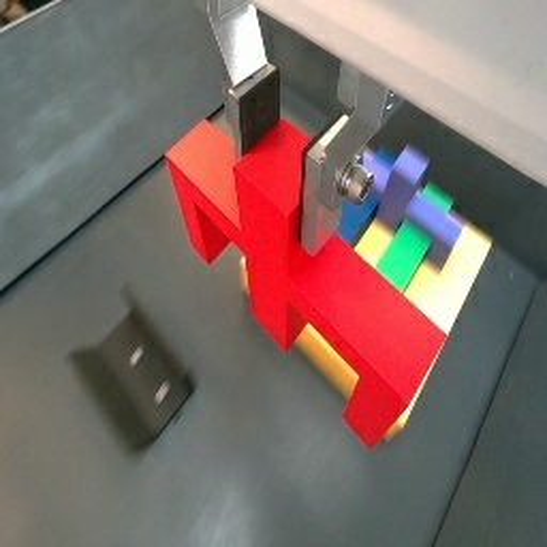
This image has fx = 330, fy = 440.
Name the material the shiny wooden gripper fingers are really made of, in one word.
Metal
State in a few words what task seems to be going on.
Assembling or disassembling coloured blocks
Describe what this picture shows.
A metal gripper holds a red block with legs above a dark grey surface, with a yellow base holding blue, purple and green pieces behind it and a black bracket lying to the left.
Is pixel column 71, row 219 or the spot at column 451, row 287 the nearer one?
the spot at column 451, row 287
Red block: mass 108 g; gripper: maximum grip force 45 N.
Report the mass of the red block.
The red block has a mass of 108 g.
